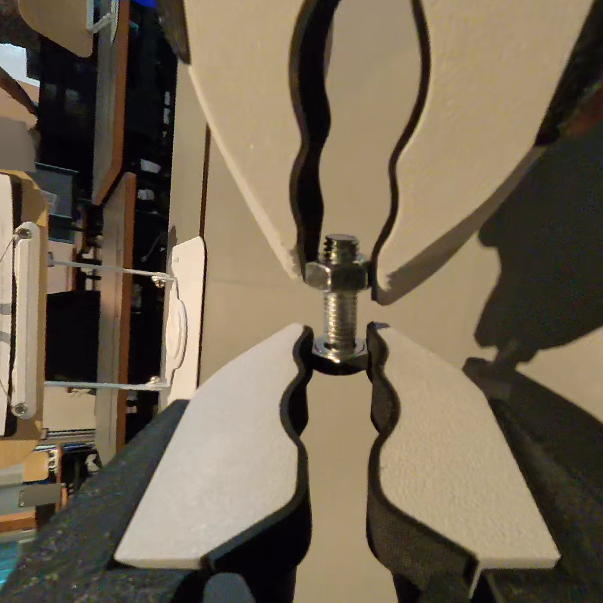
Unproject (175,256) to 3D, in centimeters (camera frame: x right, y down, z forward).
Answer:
(-16.1, -4.9, 58.4)

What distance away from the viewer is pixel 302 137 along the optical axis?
91 millimetres

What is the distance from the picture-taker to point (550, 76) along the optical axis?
70mm

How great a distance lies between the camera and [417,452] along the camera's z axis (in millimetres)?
77

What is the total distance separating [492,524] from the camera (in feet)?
0.20

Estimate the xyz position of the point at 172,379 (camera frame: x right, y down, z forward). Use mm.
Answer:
(-162, 107, 544)

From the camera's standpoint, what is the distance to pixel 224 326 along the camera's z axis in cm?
41.0

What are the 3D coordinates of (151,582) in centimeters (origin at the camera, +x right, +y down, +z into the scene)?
(-2.2, 4.1, 5.7)

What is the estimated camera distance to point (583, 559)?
0.180 feet

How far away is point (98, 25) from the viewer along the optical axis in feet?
5.70

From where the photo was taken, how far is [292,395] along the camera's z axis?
0.315 ft

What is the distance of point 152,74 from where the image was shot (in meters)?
1.75
